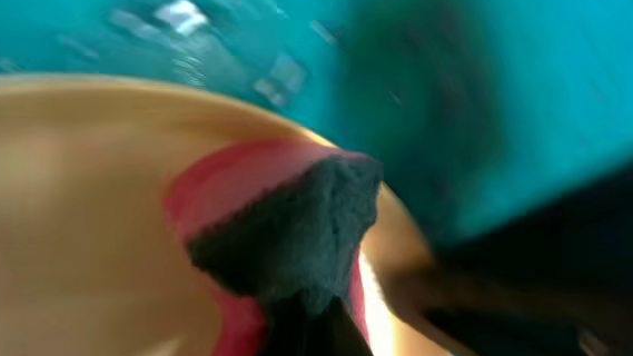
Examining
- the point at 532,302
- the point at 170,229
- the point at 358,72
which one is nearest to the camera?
the point at 532,302

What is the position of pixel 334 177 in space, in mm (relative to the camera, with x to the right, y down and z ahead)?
(4, 0, 88)

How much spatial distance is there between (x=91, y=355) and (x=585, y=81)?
196 mm

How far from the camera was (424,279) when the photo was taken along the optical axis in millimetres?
96

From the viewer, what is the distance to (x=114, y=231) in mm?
86

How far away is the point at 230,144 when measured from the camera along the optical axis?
0.098m

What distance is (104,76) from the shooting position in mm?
87

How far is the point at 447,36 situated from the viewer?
0.121 m

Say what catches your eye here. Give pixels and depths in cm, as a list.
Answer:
- plate (68,229): 8.2 cm
- dark grey sponge (289,235): 8.6 cm

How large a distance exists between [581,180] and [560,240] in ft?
0.077

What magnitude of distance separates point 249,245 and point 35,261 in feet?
0.160

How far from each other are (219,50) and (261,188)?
3.9cm

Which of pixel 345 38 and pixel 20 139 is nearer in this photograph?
pixel 20 139

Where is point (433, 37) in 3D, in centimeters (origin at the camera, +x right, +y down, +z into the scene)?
(3.8, -4.6, 11.9)

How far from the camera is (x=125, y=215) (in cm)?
8.6

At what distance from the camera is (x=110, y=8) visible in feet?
0.280

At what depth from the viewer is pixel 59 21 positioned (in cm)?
8.2

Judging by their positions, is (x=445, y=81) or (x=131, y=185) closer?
(x=131, y=185)
